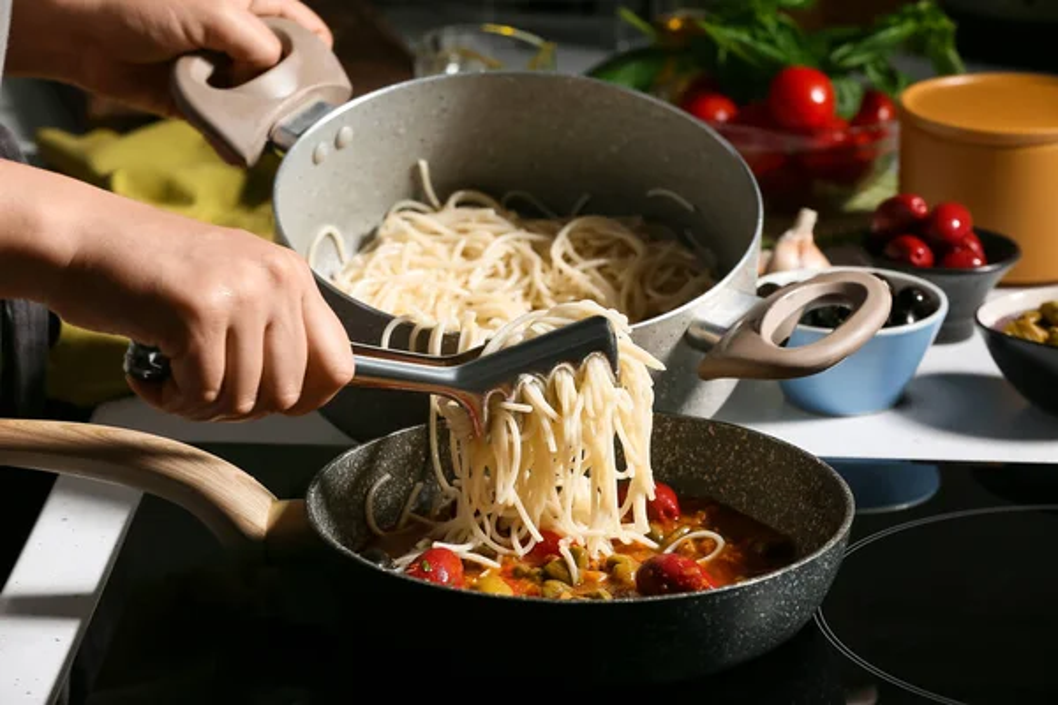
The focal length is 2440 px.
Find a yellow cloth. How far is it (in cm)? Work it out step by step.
Pixel: (157, 184)
Endpoints: (59, 399), (193, 131)
Size in pixels = √((193 - 59)² + (399 - 131)²) = 300 px
Physical size ≈ 17.9 cm
Depth = focal length · physical size / size in pixels = 2440 · 17.9 / 300 = 145.6 cm
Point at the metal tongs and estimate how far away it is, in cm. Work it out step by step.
Pixel: (450, 369)
Endpoints: (126, 372), (616, 358)
Size in pixels = √((616 - 126)² + (372 - 358)²) = 490 px
Physical size ≈ 21.5 cm
Depth = focal length · physical size / size in pixels = 2440 · 21.5 / 490 = 107.1 cm
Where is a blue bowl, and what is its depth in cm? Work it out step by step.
Pixel: (870, 362)
Endpoints: (794, 404), (946, 295)
Size in pixels = √((946 - 794)² + (404 - 295)²) = 187 px
Physical size ≈ 9.4 cm
Depth = focal length · physical size / size in pixels = 2440 · 9.4 / 187 = 122.7 cm
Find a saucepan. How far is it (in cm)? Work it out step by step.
Pixel: (538, 163)
Endpoints: (173, 89), (882, 316)
Size in pixels = √((882 - 173)² + (316 - 89)²) = 744 px
Physical size ≈ 38.8 cm
Depth = focal length · physical size / size in pixels = 2440 · 38.8 / 744 = 127.2 cm
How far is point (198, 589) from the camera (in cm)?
108.1
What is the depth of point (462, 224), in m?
1.31
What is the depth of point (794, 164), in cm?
148.0
